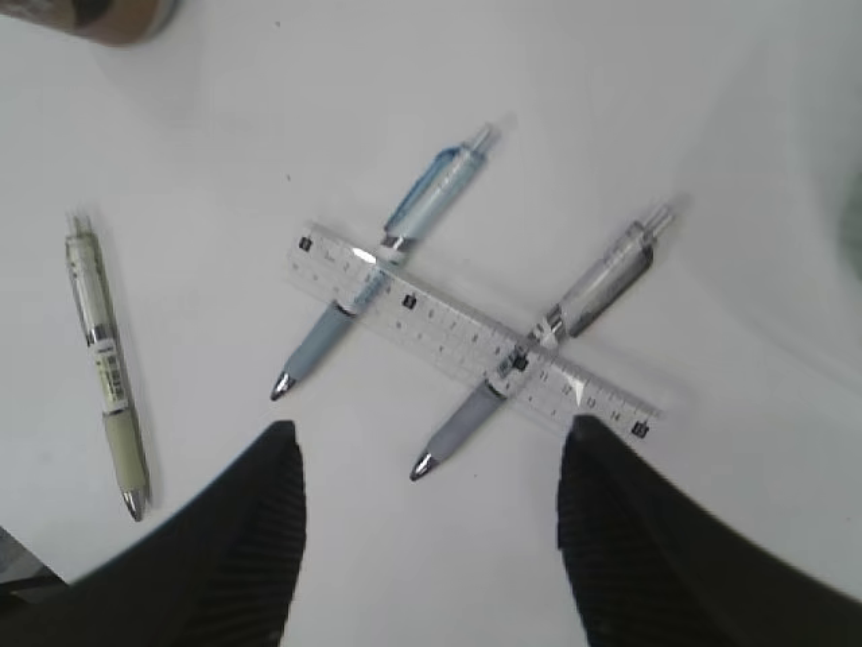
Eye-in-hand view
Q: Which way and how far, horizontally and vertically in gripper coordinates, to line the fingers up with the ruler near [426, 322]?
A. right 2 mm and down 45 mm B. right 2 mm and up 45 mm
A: A
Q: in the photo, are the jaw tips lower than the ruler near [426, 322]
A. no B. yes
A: B
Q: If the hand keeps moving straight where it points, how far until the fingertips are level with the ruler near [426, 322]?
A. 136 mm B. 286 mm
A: A
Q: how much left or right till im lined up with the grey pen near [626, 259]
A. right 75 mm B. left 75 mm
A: A
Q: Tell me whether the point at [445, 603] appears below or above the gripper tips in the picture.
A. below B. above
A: A
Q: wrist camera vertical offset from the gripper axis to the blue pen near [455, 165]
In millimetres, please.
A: Up 15 mm
